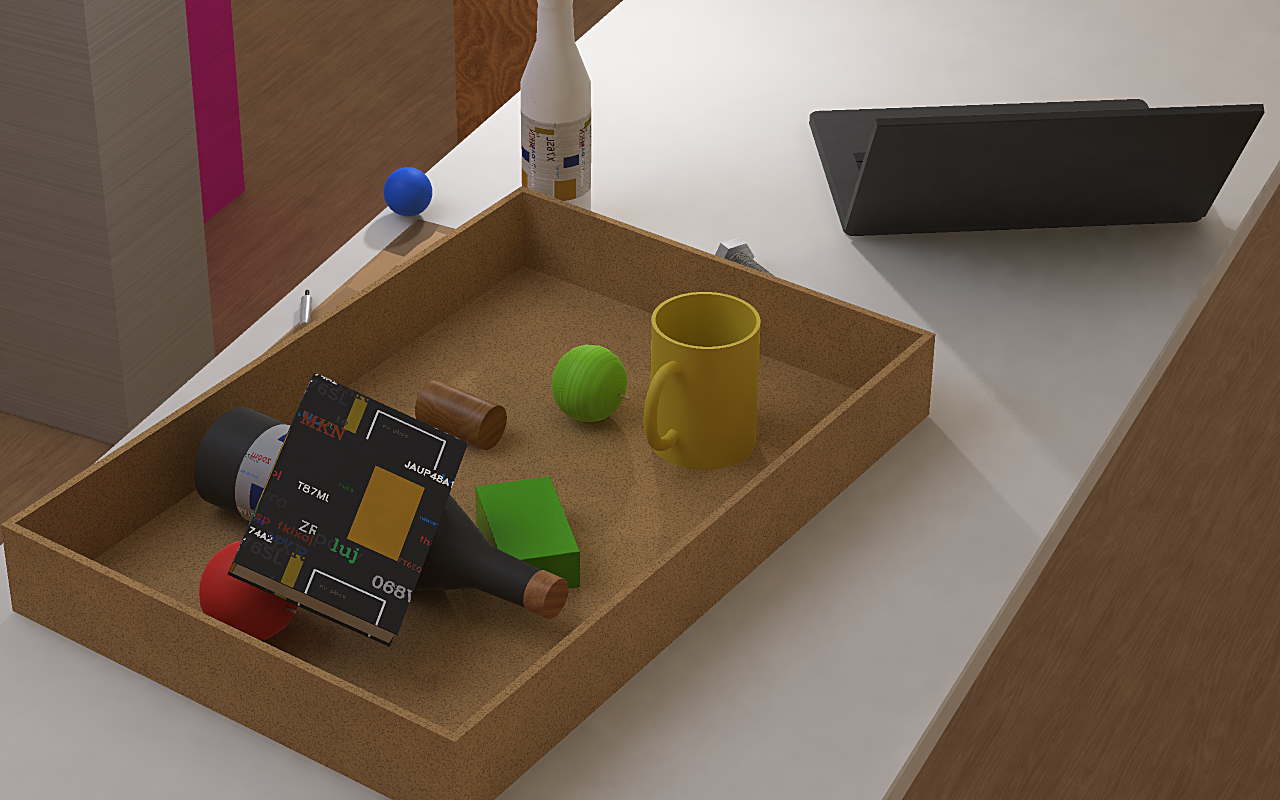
The laptop @ (1027, 164) and the cylinder @ (461, 414) sit about 0.5 meters from each other.
Measured from the camera, the ball @ (408, 191) is 2.5 meters away.
The estimated depth of the cylinder @ (461, 414) from the camera is 2.2 meters.
The z-distance from the camera to the laptop @ (1027, 164) is 2.4 meters.
The segment joining the spot at (294, 500) and the plug @ (305, 309) has a length of 0.4 meters.
The distance between the lens and the spot at (779, 19) is 2.9 meters.
